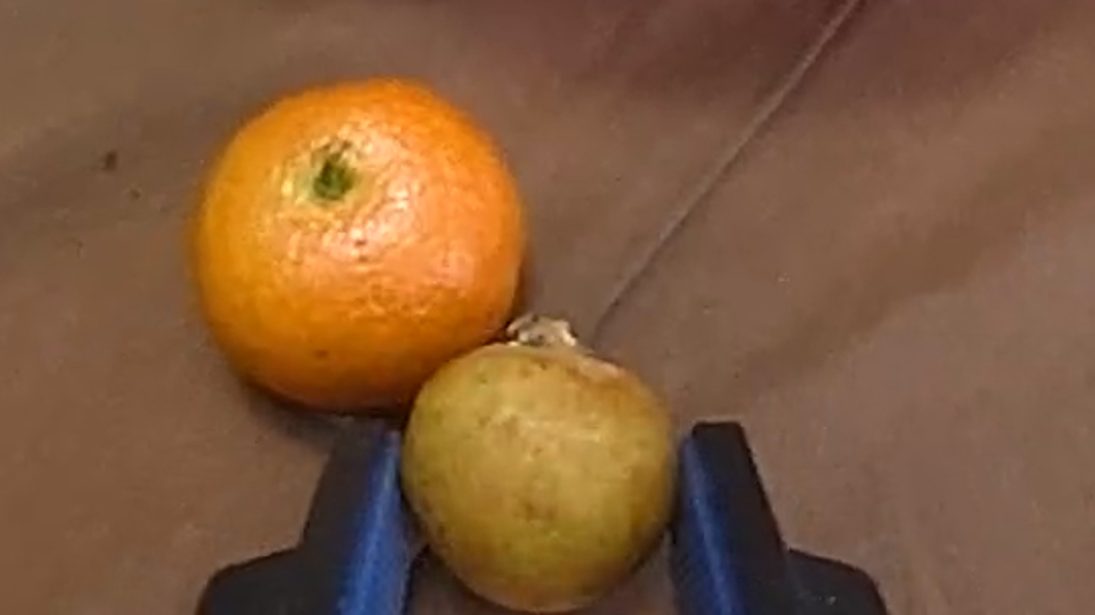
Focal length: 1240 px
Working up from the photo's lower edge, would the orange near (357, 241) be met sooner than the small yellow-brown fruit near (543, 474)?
no
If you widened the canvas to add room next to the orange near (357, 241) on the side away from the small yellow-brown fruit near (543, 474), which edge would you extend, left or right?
left
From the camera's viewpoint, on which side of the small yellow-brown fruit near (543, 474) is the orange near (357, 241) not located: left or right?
right
